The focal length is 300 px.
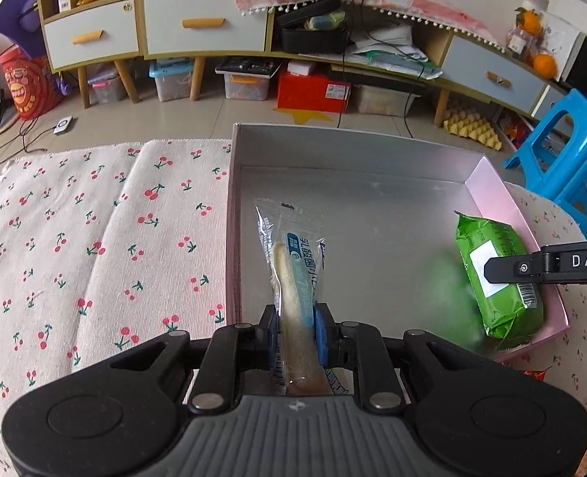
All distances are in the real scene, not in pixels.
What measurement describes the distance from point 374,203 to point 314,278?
0.407 ft

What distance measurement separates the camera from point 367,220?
23.9cm

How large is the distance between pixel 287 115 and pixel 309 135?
721 mm

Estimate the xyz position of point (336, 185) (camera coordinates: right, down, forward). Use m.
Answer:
(0.037, -0.046, 0.254)

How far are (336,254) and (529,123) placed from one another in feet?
4.216

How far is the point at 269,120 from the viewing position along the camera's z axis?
865 millimetres

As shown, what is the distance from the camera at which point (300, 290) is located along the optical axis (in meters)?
0.145

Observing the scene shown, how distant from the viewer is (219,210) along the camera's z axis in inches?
8.81

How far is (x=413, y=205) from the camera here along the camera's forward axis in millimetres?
257

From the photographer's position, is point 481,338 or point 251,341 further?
point 481,338

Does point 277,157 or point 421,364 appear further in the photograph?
point 277,157

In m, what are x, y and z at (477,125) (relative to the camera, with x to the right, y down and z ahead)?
(0.752, -0.465, 1.005)

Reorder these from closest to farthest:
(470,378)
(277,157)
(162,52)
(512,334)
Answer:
1. (470,378)
2. (512,334)
3. (277,157)
4. (162,52)

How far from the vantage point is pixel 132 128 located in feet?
2.620

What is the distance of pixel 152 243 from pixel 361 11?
0.898 meters

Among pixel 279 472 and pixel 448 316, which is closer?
pixel 279 472

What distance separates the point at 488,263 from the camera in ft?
0.588

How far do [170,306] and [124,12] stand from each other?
2.968 ft

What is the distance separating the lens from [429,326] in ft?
0.614

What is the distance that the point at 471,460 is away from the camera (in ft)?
0.118

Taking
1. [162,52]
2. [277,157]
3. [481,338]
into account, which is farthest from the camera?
[162,52]

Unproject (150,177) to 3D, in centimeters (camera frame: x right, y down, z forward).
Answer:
(-12.4, -5.3, 23.6)

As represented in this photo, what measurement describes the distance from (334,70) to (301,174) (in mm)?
715
